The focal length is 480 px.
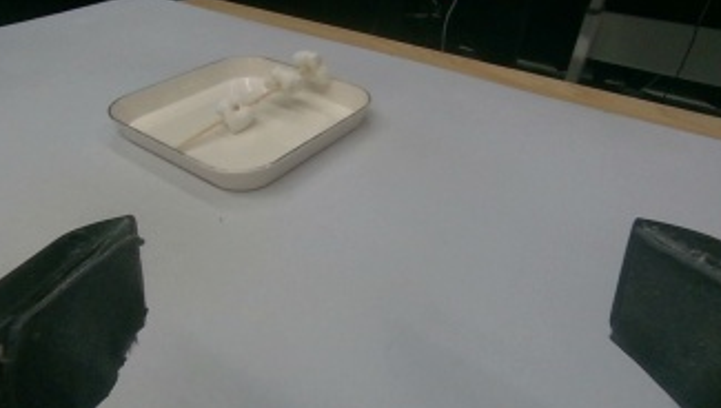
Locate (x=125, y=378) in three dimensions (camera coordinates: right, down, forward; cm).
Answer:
(-9.5, 7.0, 18.6)

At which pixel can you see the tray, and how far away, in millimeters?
(191, 160), 286 millimeters

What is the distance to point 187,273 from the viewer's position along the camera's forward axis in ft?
0.763

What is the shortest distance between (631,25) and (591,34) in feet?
0.350

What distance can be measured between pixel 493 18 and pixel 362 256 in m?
1.709

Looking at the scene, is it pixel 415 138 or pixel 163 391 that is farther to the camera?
pixel 415 138

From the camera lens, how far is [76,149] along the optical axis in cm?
31.7

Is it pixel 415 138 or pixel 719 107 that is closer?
pixel 415 138

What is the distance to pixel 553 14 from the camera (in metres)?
1.628

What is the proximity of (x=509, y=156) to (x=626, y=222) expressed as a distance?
3.32 inches

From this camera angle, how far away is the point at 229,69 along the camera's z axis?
16.16 inches

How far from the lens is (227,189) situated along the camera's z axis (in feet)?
0.947

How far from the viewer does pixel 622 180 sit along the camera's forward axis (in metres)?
0.318

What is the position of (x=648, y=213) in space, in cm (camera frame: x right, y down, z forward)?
(16.7, 0.6, 29.0)

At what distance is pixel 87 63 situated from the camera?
44.1 cm

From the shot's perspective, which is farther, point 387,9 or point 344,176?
point 387,9

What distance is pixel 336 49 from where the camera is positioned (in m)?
0.490

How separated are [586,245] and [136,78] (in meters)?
0.377
